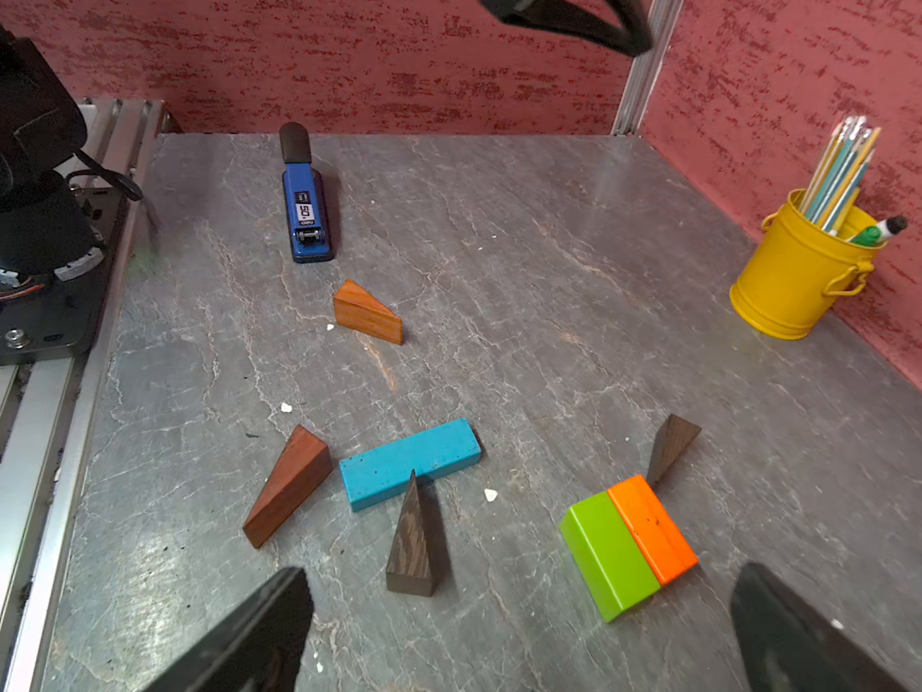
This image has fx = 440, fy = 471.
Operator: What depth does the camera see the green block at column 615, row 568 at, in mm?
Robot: 258 mm
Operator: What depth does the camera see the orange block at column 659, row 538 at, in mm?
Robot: 274 mm
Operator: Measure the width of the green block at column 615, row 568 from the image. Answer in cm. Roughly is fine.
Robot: 4 cm
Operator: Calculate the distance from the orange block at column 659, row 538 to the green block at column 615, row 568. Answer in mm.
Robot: 36 mm
